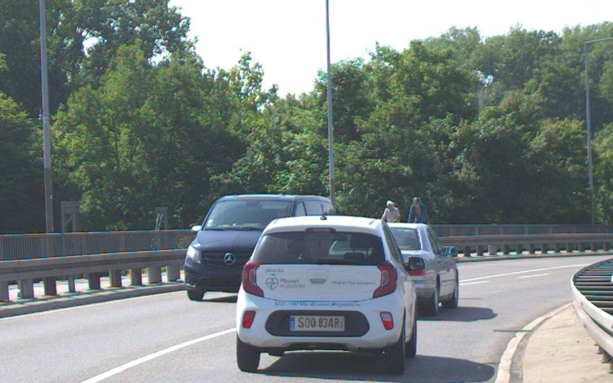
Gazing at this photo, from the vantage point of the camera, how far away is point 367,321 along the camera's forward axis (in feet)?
64.1

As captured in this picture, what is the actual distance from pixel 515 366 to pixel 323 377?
217cm

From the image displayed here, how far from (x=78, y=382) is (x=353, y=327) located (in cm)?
265

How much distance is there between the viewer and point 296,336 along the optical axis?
19593 millimetres

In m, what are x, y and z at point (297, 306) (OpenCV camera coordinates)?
(-0.08, 1.04, 19.65)

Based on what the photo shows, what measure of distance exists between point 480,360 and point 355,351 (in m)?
2.70

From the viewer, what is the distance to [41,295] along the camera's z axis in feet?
114

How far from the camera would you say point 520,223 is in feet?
260

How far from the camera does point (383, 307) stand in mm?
19584

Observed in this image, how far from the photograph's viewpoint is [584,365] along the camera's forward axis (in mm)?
19838

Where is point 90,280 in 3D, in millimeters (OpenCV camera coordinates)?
(-3793, 1549, 37778)

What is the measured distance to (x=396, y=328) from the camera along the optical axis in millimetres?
19269

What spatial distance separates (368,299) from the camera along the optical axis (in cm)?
1962

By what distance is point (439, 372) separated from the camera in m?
20.3

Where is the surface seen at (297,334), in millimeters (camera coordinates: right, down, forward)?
(-84, 1298, 19565)
